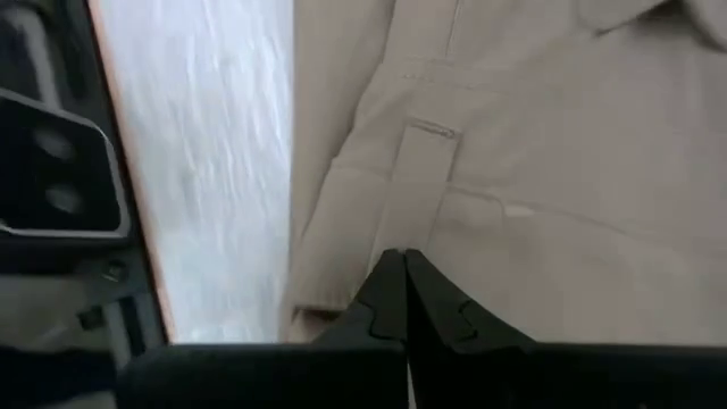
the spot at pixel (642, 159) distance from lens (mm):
141
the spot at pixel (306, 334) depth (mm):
125
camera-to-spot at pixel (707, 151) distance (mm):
139
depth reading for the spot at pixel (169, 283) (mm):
143
